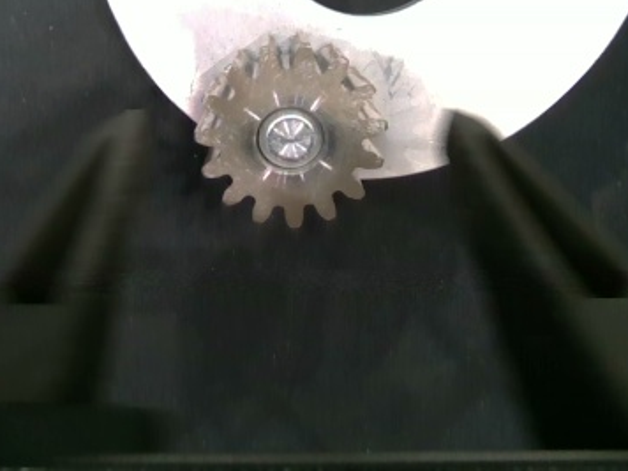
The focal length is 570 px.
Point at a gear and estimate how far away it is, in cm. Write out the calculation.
Pixel: (291, 120)
Opposite edges: (252, 198), (340, 55)
Size in the image = √((340 - 252)² + (198 - 55)²) = 168 px
Real size ≈ 3.5 cm
Depth = focal length · real size / size in the image = 570 · 3.5 / 168 = 11.9 cm
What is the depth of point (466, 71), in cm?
14.5
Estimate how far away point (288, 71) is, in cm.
11.6
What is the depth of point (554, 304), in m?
0.078
